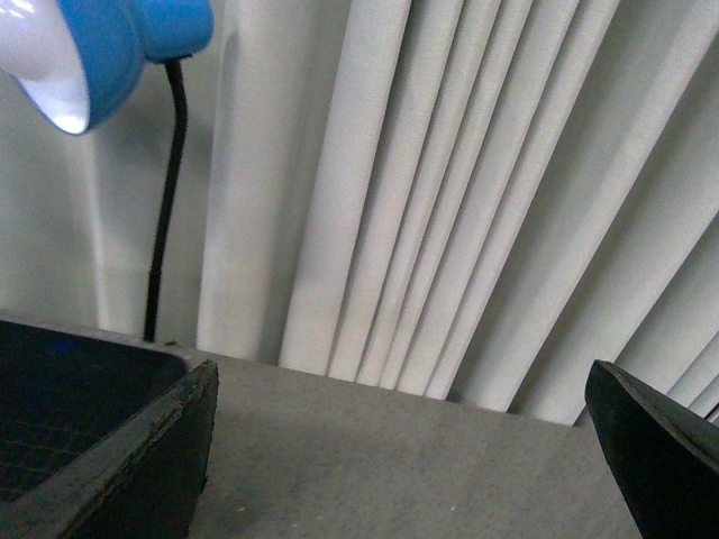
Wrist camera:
[request] on the wrist cam picture how far up or down is the thin black stem seen at (173, 67) from where the fingers aim
A. up by 3.8 cm B. down by 3.8 cm
[reply] A
[request] what's the side-to-side gap from the fingers to the thin black stem seen at (173, 67)
A. right by 14.7 cm B. left by 14.7 cm
[reply] B
[request] How far forward until the jaws are level with the thin black stem seen at (173, 67)?
A. 52.5 cm B. 96.9 cm C. 28.4 cm
[reply] C
